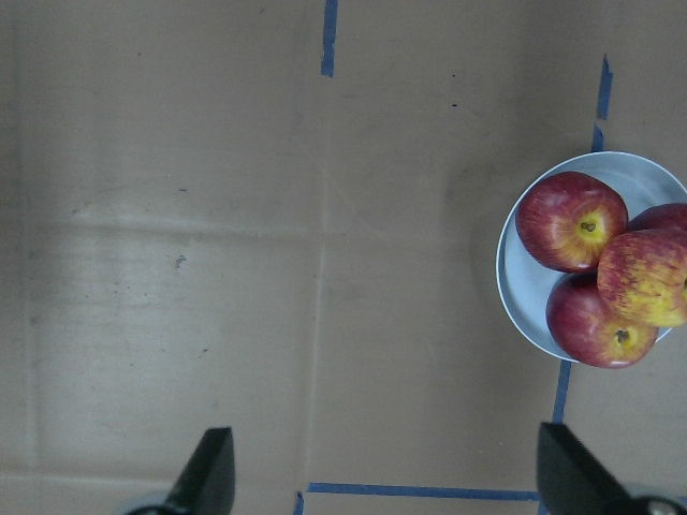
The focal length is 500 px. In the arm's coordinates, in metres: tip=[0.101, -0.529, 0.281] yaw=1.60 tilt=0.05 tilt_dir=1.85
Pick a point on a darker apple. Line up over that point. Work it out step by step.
Darker apple: pixel (571, 214)
Going straight down, the gripper lands at: (346, 296)
Error right in the picture ≈ 0.163 m
Error up in the picture ≈ 0.068 m
Picture right, in the arm's axes = (cos(yaw), sin(yaw)) = (cos(1.60), sin(1.60)) = (-0.029, 1.000)
Picture up, in the arm's axes = (-sin(yaw), cos(yaw)) = (-1.000, -0.029)
Move = error right × picture right + error up × picture up = 0.163 × (-0.029, 1.000) + 0.068 × (-1.000, -0.029) = (-0.073, 0.161) m
Target = tip + move = (0.101, -0.529) + (-0.073, 0.161) = (0.028, -0.368) m
Length of the move = √((-0.073)² + 0.161²) = 0.177 m
Lined up to begin with (within 0.02 m)? 0.177 ≥ 0.02, so no
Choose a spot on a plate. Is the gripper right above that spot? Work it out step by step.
Plate: pixel (645, 185)
Going straight down, the gripper lands at: (346, 296)
Error right in the picture ≈ 0.260 m
Error up in the picture ≈ 0.090 m
Picture right, in the arm's axes = (cos(yaw), sin(yaw)) = (cos(1.60), sin(1.60)) = (-0.029, 1.000)
Picture up, in the arm's axes = (-sin(yaw), cos(yaw)) = (-1.000, -0.029)
Move = error right × picture right + error up × picture up = 0.260 × (-0.029, 1.000) + 0.090 × (-1.000, -0.029) = (-0.098, 0.257) m
Target = tip + move = (0.101, -0.529) + (-0.098, 0.257) = (0.003, -0.272) m
Length of the move = √((-0.098)² + 0.257²) = 0.275 m
Lined up (within 0.02 m)? 0.275 ≥ 0.02, so no
